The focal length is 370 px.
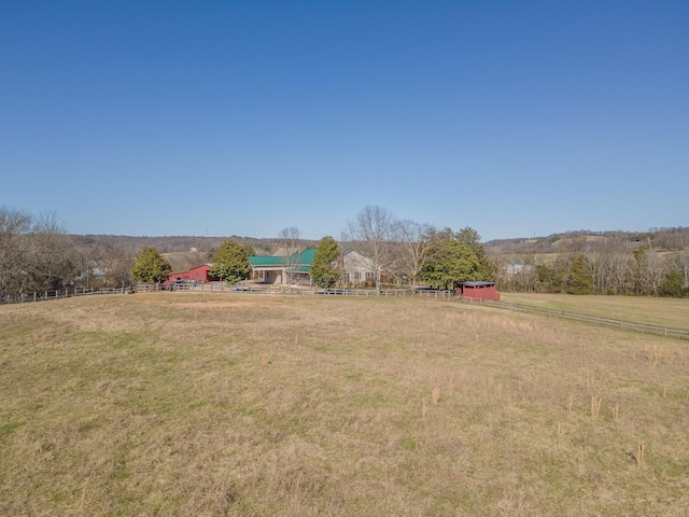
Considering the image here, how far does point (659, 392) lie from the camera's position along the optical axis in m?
16.7

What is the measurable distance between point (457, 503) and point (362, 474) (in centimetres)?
243

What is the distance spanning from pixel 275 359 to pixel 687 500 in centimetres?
1617

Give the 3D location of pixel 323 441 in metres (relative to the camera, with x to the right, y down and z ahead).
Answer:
(-0.65, 5.66, 11.57)

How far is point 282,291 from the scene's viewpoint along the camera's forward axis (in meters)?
53.5

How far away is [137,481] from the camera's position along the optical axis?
9289mm

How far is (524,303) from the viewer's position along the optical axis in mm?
58500

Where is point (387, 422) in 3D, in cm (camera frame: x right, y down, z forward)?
(146, 562, 1277)

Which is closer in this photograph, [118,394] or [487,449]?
[487,449]

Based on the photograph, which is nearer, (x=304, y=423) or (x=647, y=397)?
(x=304, y=423)

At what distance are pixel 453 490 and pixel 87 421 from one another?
11.7 metres

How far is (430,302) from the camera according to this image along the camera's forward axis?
46.4 m

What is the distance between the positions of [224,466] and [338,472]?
3069mm

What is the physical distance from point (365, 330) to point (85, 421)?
1897cm

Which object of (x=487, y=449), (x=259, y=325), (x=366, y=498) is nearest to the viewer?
(x=366, y=498)

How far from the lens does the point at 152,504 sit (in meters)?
8.47

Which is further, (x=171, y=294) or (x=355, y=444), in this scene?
(x=171, y=294)

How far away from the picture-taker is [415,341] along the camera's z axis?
25.0 meters

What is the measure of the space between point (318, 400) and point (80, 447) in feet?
25.1

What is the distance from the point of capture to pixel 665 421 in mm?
13328

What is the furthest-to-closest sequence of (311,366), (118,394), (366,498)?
1. (311,366)
2. (118,394)
3. (366,498)

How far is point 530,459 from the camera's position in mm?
10789

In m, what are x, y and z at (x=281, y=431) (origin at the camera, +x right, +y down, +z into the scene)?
(-2.05, 5.62, 12.13)
